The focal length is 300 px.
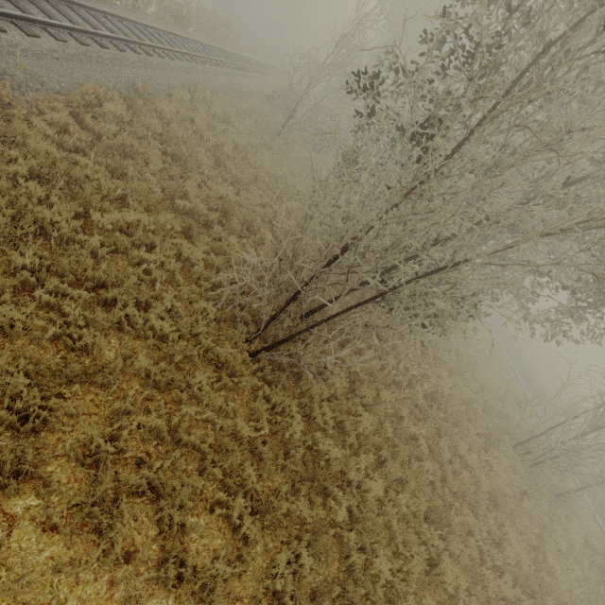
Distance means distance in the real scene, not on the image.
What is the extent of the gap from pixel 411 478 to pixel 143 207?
31.0 ft

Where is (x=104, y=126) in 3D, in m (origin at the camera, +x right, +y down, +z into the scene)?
(-5.45, -4.85, 8.33)

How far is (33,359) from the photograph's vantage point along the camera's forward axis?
14.3ft

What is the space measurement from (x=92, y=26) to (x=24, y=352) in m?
13.1

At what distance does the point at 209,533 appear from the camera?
445cm

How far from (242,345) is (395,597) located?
5546 millimetres

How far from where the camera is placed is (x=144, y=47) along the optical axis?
507 inches

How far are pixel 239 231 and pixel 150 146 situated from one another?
3697 mm

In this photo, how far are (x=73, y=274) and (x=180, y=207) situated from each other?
3628 millimetres

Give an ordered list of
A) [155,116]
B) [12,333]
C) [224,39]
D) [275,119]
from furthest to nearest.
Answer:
[224,39] → [275,119] → [155,116] → [12,333]

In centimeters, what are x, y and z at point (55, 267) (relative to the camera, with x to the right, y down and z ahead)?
(-424, -61, 519)

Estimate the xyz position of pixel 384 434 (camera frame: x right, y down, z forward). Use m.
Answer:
(2.23, 3.59, 8.24)

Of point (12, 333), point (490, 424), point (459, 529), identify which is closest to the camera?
point (12, 333)

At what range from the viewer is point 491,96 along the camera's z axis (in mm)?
3553

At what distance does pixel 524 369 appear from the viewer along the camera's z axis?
24562 mm

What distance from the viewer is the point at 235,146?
574 inches

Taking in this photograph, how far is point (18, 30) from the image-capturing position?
7875 millimetres

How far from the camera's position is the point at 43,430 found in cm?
390

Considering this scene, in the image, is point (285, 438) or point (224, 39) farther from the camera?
point (224, 39)

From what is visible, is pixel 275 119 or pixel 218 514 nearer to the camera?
pixel 218 514

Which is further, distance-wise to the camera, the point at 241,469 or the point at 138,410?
the point at 241,469

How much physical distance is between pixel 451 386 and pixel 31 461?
13671 mm

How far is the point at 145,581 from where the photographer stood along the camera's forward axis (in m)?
3.72
